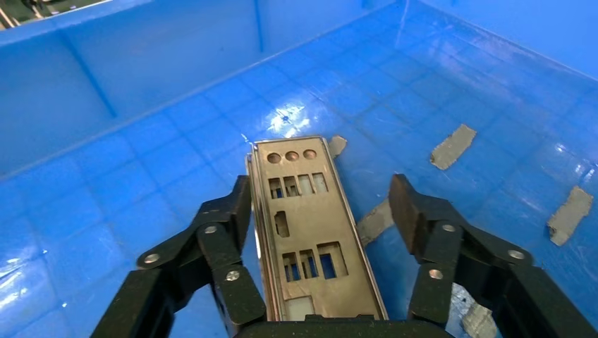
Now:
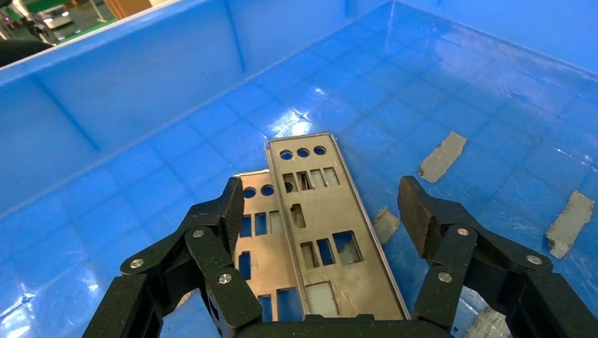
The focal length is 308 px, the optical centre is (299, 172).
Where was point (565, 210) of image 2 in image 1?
[565, 203]
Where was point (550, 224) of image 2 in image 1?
[551, 215]
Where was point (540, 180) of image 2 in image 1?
[543, 174]
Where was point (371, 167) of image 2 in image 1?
[385, 151]
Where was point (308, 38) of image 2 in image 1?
[325, 25]
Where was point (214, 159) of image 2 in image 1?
[230, 133]
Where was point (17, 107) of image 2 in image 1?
[42, 63]
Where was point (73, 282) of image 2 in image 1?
[89, 240]
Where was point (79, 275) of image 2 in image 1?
[95, 234]
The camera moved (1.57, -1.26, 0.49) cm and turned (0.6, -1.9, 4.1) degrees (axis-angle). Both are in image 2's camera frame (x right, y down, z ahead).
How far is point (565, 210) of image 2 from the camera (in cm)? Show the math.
Same point in image 1: (565, 203)
Lens distortion: small
Corrected for the turn = (565, 203) rotated by (-0.6, 1.9, -4.1) degrees = (585, 187)
Parallax in y = 187 - 210 = -23 px
Pixels from centre = 187 - 172 = 15 px
Depth = (focal length * move down - pixels from centre * move ahead) / parallax = (308 * (-1.26) - 15 * 0.49) / (-23) = (-388.08 - 7.35) / (-23) = -395.43 / (-23) = 17.2 cm
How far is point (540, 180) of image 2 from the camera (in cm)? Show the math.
Same point in image 1: (543, 174)
Lens distortion: small
Corrected for the turn = (543, 174) rotated by (-0.6, 1.9, -4.1) degrees = (560, 159)
Parallax in y = 159 - 180 = -21 px
Pixels from centre = 159 - 172 = -13 px
Depth = (focal length * move down - pixels from centre * move ahead) / parallax = (308 * (-1.26) - (-13) * 0.49) / (-21) = (-388.08 - (-6.37)) / (-21) = -381.71 / (-21) = 18.2 cm
